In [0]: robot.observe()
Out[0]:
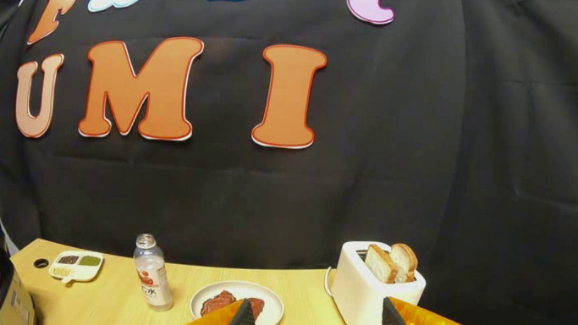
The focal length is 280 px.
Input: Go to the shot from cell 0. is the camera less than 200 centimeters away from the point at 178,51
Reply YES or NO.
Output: YES
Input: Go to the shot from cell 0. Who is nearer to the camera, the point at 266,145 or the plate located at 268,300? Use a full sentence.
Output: Between the point at 266,145 and the plate located at 268,300, the lens is nearest to the plate located at 268,300.
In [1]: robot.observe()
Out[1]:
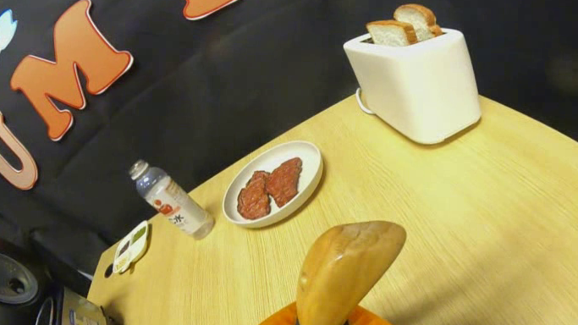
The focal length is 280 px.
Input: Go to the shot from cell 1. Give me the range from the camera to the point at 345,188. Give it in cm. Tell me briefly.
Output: The depth of the point at 345,188 is 38.7 centimeters.
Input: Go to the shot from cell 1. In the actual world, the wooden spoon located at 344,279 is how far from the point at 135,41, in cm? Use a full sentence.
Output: Measured point to point, the wooden spoon located at 344,279 and the point at 135,41 are 69.3 centimeters apart.
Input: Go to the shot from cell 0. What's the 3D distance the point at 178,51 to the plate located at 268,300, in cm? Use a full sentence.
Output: Going straight from the point at 178,51 to the plate located at 268,300 covers 74.0 centimeters.
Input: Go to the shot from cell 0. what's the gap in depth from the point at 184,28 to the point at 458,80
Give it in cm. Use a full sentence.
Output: Taking the point at 184,28 as the reference, the point at 458,80 is farther away by 13.1 centimeters.
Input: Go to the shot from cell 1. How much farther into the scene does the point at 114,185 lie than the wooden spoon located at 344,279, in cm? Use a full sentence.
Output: The extra depth of the point at 114,185 over the wooden spoon located at 344,279 is 63.8 centimeters.
